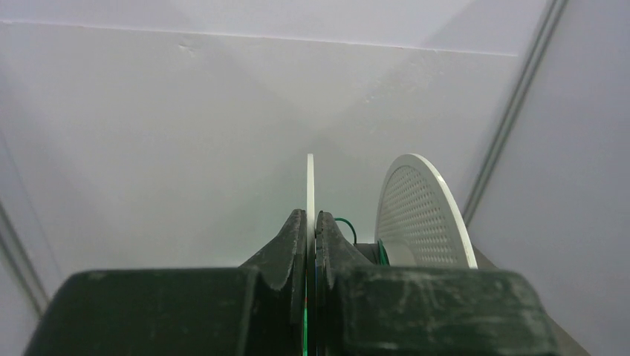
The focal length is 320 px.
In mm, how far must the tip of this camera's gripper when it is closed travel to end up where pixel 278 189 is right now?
648

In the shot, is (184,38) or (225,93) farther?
(225,93)

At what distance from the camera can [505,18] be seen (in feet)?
2.46

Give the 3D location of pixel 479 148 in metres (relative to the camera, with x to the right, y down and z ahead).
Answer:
(0.492, -0.094, 0.954)

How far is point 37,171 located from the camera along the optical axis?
1.946 feet

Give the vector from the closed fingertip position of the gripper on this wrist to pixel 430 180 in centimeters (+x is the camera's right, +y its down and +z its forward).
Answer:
(6.2, -1.8, 1.5)

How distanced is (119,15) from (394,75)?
0.55m

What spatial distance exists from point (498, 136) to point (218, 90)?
78.8cm

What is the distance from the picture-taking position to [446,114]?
845 millimetres

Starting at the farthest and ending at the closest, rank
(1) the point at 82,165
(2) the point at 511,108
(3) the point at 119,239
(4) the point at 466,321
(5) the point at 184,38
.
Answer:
1. (2) the point at 511,108
2. (3) the point at 119,239
3. (1) the point at 82,165
4. (5) the point at 184,38
5. (4) the point at 466,321

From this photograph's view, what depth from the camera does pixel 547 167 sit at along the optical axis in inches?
32.63

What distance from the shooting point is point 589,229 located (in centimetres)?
74.8

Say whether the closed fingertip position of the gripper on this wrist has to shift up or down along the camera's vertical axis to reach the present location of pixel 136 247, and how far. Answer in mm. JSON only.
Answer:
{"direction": "down", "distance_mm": 139}

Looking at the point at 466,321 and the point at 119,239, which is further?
the point at 119,239

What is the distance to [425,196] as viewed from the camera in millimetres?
169

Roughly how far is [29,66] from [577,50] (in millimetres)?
1106

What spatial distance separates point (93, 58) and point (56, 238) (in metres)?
0.40

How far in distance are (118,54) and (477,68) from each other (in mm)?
791

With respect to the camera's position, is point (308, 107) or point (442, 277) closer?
point (442, 277)

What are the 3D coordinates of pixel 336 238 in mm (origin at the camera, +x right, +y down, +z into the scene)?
(7, 19, 106)

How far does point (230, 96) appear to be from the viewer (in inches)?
25.10

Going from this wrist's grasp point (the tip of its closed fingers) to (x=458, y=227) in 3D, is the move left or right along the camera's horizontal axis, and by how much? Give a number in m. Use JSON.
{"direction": "right", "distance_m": 0.064}

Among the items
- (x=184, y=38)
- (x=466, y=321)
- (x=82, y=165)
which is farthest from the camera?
(x=82, y=165)

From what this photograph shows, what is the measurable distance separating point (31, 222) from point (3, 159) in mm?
141

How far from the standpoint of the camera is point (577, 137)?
75.7 centimetres

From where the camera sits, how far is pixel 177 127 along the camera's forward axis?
25.06 inches

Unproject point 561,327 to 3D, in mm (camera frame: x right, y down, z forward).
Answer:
(635, 381, 818)
